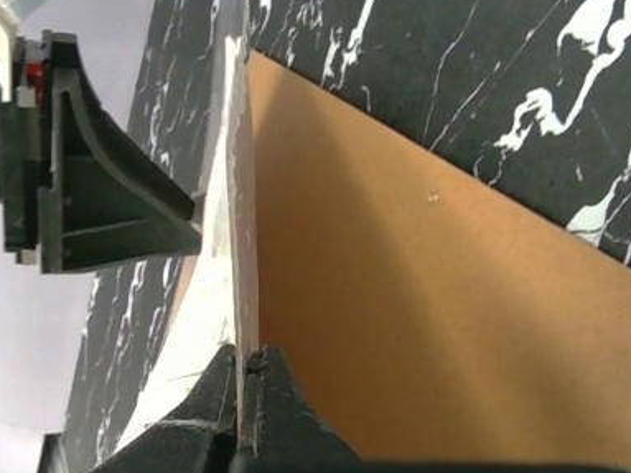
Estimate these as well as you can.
Out of the point at (101, 20) and the point at (356, 341), closest to the camera is the point at (356, 341).
In camera coordinates, the point at (406, 221) has a depth of 10.2 in.
Of the two, the point at (534, 394) and the point at (40, 450), the one nearest the camera is the point at (534, 394).
In the comparison between the point at (411, 71) and the point at (165, 345), the closer to the camera is the point at (411, 71).
The point at (40, 450) and the point at (101, 20) are 16.7 in apart.
The real-world distance between the point at (165, 345) and the point at (406, 221) is approximately 9.8 in.
